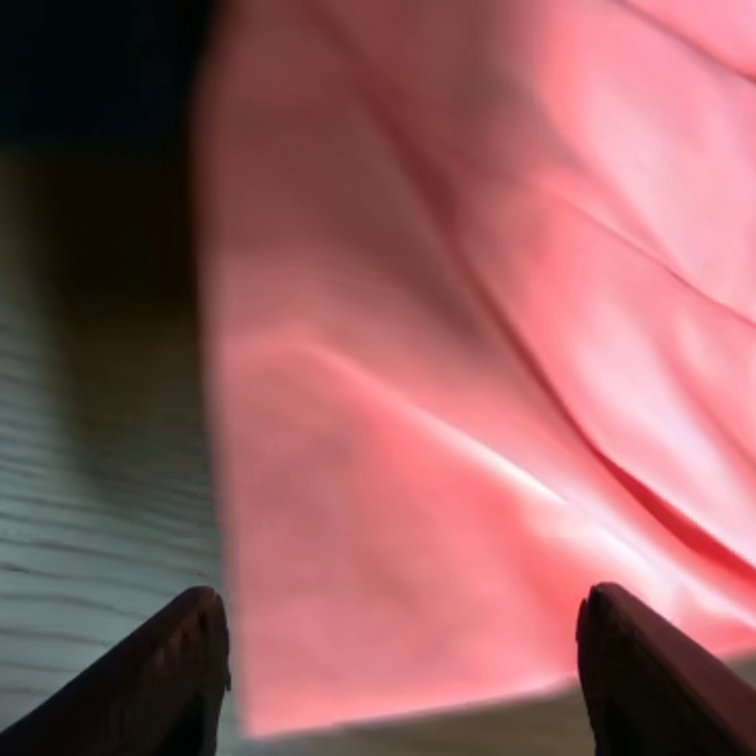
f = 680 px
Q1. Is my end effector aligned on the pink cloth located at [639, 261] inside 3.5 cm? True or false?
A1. False

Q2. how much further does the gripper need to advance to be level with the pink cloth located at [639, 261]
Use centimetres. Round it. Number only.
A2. 10

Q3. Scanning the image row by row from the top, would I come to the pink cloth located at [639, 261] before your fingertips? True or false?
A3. True

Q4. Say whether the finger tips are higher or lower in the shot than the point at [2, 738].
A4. Higher

